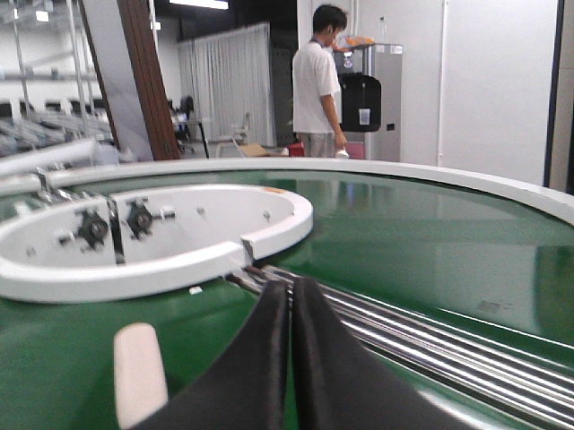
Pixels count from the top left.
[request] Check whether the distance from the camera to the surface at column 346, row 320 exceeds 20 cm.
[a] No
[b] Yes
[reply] b
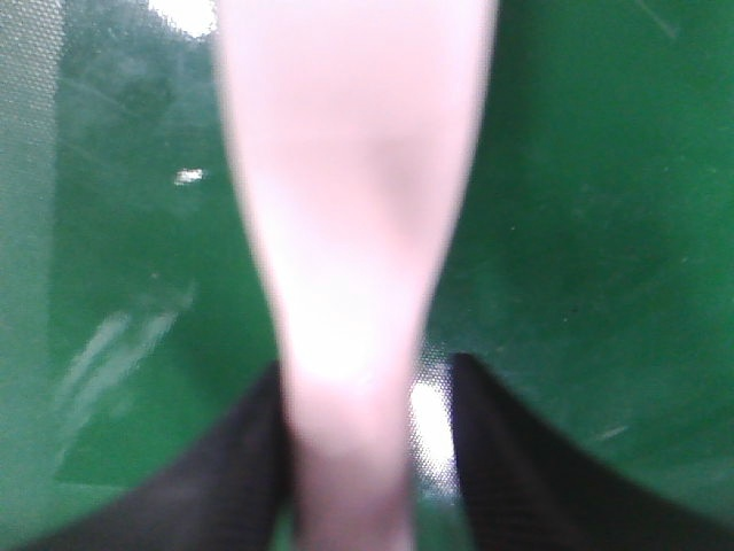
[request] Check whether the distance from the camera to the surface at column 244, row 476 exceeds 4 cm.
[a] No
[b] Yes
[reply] b
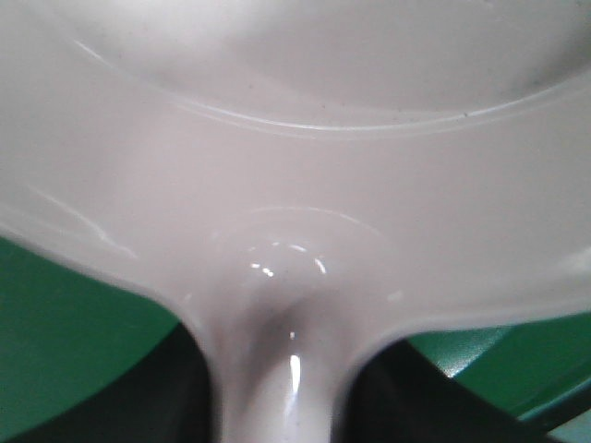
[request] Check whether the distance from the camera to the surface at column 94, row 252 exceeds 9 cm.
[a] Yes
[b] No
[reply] a
